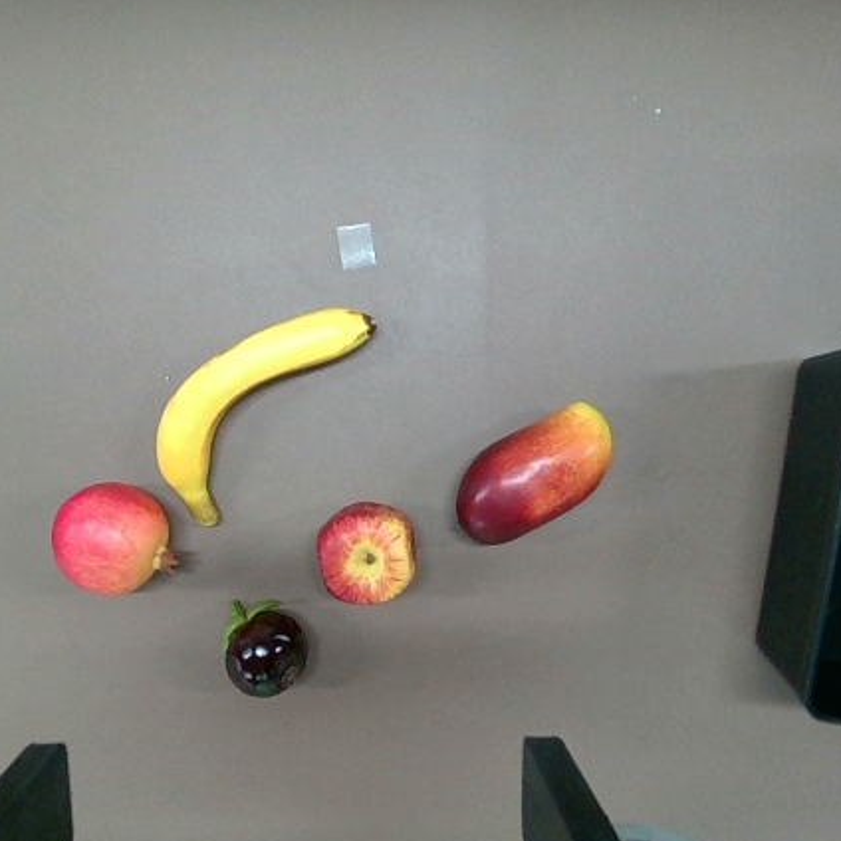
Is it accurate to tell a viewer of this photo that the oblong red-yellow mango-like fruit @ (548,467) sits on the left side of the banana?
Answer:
No
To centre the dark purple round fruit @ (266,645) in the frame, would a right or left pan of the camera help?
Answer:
Left
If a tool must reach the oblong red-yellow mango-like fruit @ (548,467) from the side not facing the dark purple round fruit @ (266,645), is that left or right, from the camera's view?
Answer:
Right
